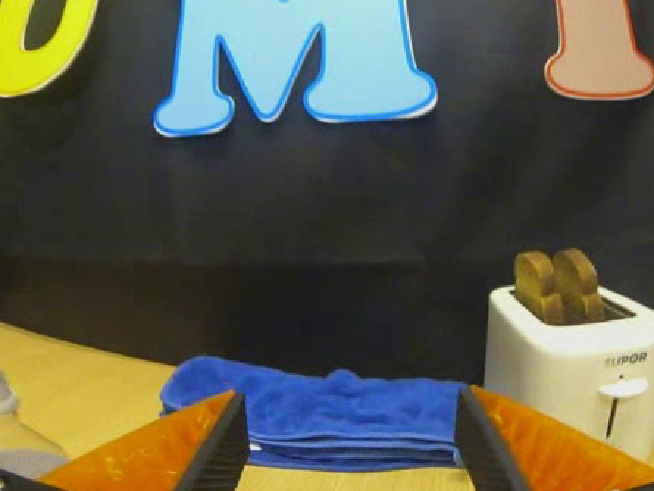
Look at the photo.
[request] farther from camera: point (x=263, y=437) than point (x=224, y=194)? Yes or no?
[reply] No.
[request] From the camera, how far is point (x=235, y=134)? Give it in centimetres.
[reply] Roughly 54.0 cm.
[request] Could you estimate how far point (x=297, y=256) is from the camera? Give it in centimetres.
[reply] Roughly 55.0 cm.
[request] closer to camera: point (x=600, y=284) or point (x=585, y=490)?
[reply] Point (x=585, y=490).
[request] Distance of point (x=221, y=194) from the lens? Give it in centimetres.
[reply] Roughly 55.5 cm.
[request] Taking depth into account, what's the distance between point (x=224, y=194) and point (x=585, y=490)? Give it in centimetres.
[reply] Roughly 52.4 cm.
